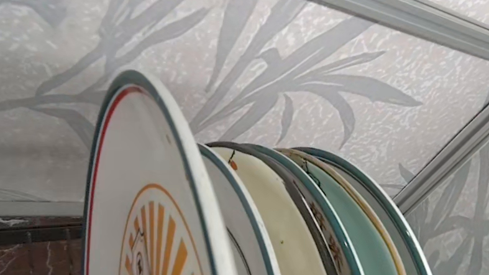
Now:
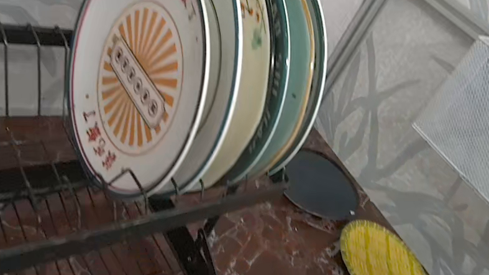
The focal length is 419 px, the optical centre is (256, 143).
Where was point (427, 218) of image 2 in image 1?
out of view
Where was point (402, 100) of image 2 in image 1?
out of view
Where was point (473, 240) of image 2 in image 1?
out of view
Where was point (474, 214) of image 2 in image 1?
out of view
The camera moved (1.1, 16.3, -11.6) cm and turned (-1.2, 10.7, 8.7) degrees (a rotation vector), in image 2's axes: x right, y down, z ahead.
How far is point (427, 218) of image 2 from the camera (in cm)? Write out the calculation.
In image 1: out of view, so can't triangulate
Depth ≈ 86.0 cm
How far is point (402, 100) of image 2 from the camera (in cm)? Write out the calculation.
In image 1: out of view, so can't triangulate
Depth ≈ 89.2 cm
